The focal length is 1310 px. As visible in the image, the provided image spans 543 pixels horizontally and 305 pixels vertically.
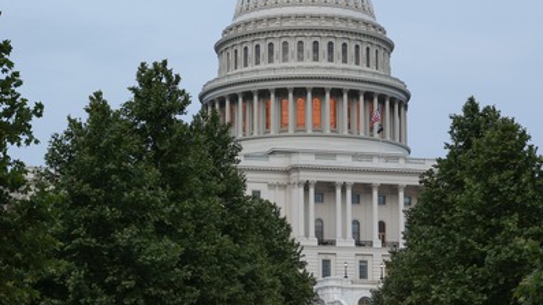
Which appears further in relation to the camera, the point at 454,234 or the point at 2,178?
the point at 454,234

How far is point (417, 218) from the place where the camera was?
212 ft

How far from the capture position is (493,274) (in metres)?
41.4

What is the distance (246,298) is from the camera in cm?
5278

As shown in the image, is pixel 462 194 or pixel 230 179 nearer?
pixel 462 194

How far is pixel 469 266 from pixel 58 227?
2079 centimetres

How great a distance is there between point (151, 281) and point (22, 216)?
13.3 metres

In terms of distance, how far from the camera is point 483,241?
142 ft

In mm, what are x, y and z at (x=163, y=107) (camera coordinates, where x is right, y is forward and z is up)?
(-3518, 42539, 1470)

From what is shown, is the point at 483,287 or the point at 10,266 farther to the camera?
the point at 483,287

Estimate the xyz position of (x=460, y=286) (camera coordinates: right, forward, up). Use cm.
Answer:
(607, 4229, -431)

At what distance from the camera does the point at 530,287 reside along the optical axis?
22.5 m

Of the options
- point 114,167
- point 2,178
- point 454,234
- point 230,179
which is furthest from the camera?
point 230,179

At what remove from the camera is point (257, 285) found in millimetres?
56340

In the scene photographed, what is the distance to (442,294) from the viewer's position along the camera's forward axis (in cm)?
4280

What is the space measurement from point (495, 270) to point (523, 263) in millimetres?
883

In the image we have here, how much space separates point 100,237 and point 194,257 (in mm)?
6069

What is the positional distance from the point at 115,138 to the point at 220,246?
445 inches

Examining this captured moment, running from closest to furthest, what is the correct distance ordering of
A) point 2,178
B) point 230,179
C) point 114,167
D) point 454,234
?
point 2,178 → point 114,167 → point 454,234 → point 230,179

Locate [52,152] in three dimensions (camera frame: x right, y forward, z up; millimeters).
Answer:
(-8814, 52633, 0)

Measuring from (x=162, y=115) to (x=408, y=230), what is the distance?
111 feet

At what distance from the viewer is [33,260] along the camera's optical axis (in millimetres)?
24686

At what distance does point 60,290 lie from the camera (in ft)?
123
